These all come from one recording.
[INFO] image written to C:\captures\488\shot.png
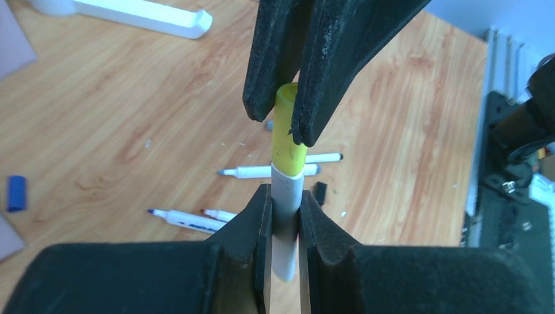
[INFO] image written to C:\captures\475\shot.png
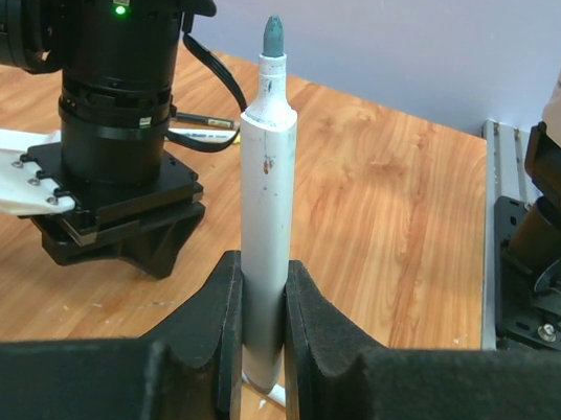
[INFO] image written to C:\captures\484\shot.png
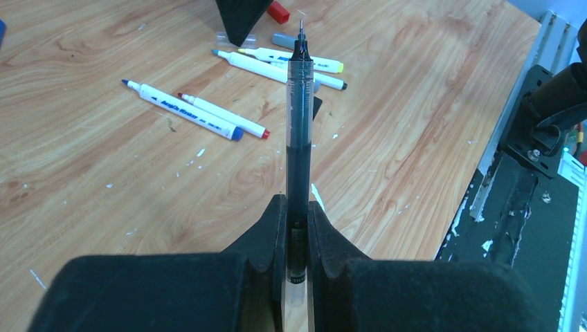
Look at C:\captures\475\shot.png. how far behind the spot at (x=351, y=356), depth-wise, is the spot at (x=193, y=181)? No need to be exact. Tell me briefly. Depth difference is 21 centimeters.
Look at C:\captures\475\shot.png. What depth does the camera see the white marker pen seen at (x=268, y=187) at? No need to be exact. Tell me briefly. The white marker pen seen at (x=268, y=187) sits about 10 centimeters away.
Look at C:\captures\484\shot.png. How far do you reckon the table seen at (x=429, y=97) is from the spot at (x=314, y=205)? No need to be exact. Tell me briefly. Just about 29 centimeters.
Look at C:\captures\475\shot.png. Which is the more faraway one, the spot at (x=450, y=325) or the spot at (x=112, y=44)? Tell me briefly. The spot at (x=450, y=325) is deeper.
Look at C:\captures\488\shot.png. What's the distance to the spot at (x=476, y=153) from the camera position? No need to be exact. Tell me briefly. Its depth is about 41 centimeters.
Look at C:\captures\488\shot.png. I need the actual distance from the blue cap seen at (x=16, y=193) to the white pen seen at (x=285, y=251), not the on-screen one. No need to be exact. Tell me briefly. My estimate is 26 centimeters.
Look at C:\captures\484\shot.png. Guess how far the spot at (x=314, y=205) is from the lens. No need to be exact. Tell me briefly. Close to 13 centimeters.
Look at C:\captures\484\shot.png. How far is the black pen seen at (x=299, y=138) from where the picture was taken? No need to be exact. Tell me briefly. Around 11 centimeters.
